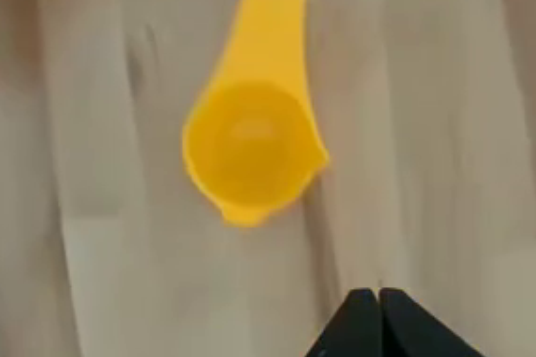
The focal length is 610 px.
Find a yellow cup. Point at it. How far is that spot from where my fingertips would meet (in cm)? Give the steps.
Where the fingertips would meet: at (381, 314), depth ≈ 10.9 cm
Yellow cup: at (251, 139), depth ≈ 31.2 cm
Ahead = object depth - fingertip depth = 31.2 - 10.9 = 20.3 cm
Right of the fingertips ≈ -4.7 cm
Down from the fingertips ≈ -5.5 cm
Distance = √(ahead² + right² + down²) = √(20.3² + (-4.7)² + (-5.5)²) = 21.6 cm
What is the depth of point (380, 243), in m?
0.35
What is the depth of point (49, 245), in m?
0.33
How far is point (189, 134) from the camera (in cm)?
29.5
